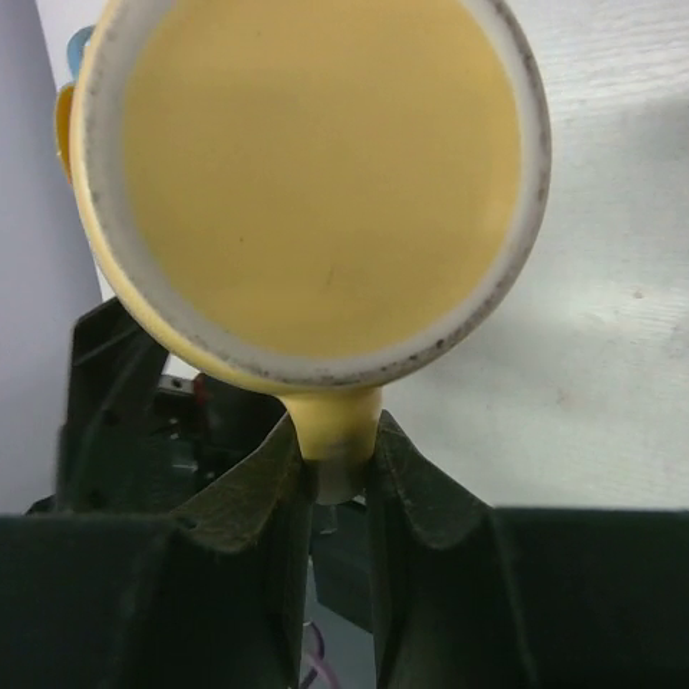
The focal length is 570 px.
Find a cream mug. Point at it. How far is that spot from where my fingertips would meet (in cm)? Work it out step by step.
Where the fingertips would meet: at (340, 413), depth ≈ 14.9 cm
Cream mug: at (312, 180), depth ≈ 8.5 cm
Forward = object depth − fingertip depth = 8.5 − 14.9 = -6.4 cm
Right of the fingertips ≈ -0.3 cm
Down from the fingertips ≈ -4.3 cm
Straight-line distance = √(forward² + right² + down²) = √((-6.4)² + (-0.3)² + (-4.3)²) = 7.7 cm
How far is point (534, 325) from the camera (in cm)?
33.2
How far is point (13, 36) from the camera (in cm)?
62.7
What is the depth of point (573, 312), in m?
0.314
